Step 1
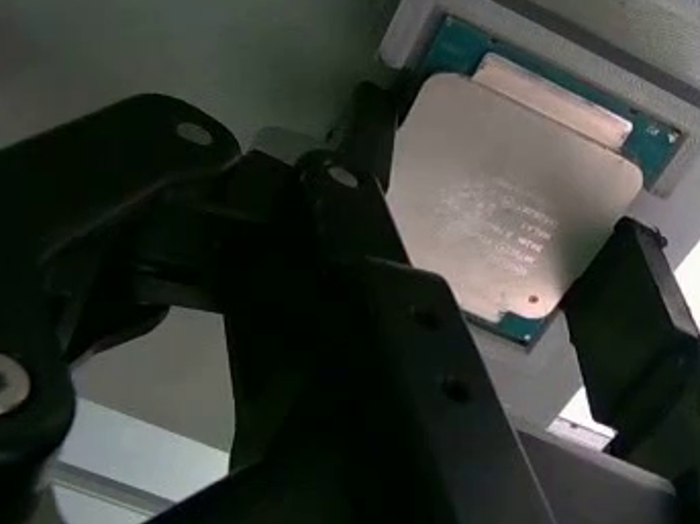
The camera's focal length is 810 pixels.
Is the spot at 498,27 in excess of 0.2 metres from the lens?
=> no
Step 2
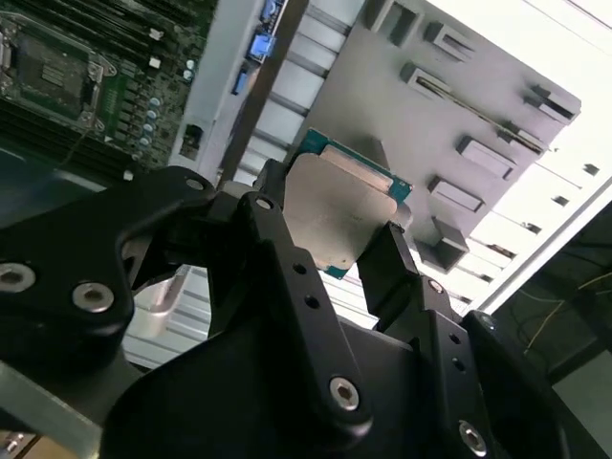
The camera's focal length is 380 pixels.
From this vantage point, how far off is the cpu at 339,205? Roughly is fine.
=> 0.14 metres
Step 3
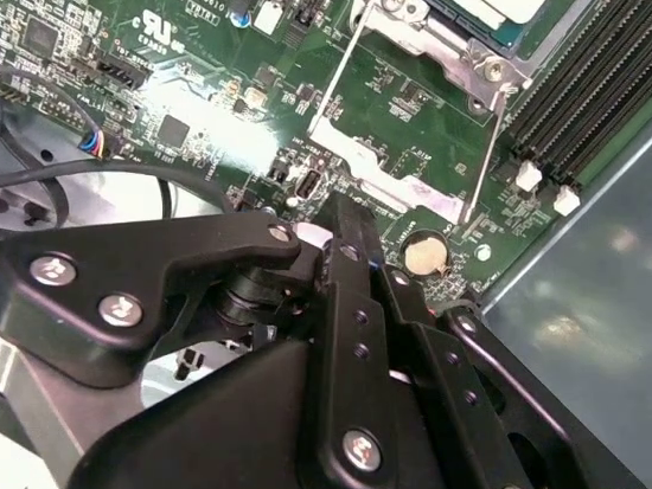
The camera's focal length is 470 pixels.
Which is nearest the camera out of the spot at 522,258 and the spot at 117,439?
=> the spot at 117,439
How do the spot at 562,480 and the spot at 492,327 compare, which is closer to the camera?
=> the spot at 562,480
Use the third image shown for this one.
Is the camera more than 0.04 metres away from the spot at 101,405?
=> yes
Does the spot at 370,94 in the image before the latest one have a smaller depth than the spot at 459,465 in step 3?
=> no
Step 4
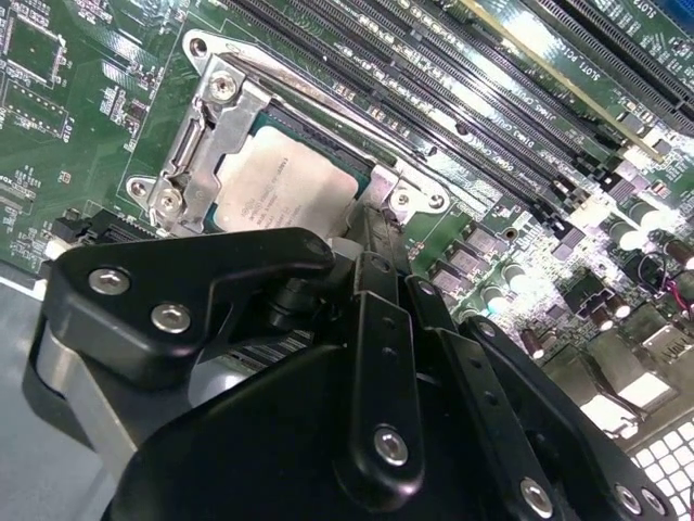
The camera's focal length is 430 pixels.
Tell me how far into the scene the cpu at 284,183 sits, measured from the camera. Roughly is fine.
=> 0.15 metres
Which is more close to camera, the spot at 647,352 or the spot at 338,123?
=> the spot at 338,123
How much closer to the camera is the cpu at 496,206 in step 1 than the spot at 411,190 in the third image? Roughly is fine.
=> 0.07 metres
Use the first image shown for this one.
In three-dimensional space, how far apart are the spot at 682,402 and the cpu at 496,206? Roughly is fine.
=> 0.05 metres
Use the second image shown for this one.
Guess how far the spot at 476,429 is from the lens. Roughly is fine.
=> 0.07 metres
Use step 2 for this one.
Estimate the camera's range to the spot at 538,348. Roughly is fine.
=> 1.67 metres
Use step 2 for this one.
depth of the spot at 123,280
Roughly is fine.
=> 0.07 metres
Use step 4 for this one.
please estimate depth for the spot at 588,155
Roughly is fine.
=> 0.14 metres
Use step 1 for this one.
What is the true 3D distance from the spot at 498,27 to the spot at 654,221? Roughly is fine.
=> 0.05 metres
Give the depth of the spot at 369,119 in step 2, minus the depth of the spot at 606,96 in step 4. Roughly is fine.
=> 0.22 metres
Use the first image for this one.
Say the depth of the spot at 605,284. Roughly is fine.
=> 0.14 metres
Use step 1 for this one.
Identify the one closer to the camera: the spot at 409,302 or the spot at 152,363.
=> the spot at 409,302
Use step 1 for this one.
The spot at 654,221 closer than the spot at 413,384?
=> no
